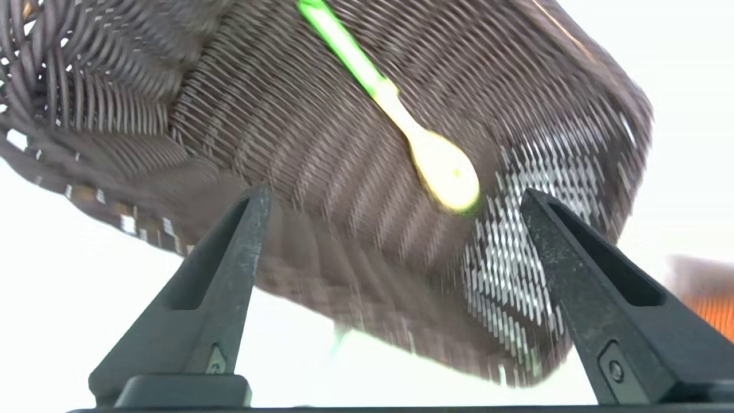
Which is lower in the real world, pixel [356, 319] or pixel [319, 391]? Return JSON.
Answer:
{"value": "pixel [319, 391]"}
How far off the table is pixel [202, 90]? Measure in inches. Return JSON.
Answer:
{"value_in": 0.6}
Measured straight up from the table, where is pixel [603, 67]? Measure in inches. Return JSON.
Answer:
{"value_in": 4.2}
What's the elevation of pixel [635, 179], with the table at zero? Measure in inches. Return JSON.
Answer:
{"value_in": 4.3}
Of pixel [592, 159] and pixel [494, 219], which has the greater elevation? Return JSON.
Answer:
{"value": "pixel [592, 159]"}
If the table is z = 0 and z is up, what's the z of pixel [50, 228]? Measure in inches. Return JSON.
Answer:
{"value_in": 0.0}
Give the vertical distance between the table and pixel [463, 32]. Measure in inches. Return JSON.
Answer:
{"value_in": 2.7}
